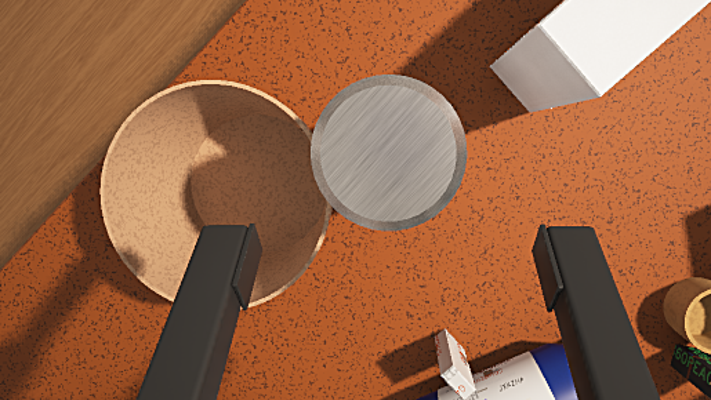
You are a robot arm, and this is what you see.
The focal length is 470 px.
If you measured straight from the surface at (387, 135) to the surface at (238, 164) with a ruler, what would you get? 16.2 centimeters
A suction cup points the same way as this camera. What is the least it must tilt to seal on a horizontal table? 9 deg
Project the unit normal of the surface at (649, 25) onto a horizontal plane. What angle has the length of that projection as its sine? 0 deg
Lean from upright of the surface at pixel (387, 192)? 90 deg
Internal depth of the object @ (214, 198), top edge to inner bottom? 6.9 centimeters
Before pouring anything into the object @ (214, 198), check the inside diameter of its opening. 10.5 centimeters
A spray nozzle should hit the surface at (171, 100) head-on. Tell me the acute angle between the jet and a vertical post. 84 deg
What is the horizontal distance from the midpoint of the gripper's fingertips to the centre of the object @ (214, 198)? 8.6 centimeters
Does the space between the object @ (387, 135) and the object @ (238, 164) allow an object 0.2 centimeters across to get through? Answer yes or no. Yes
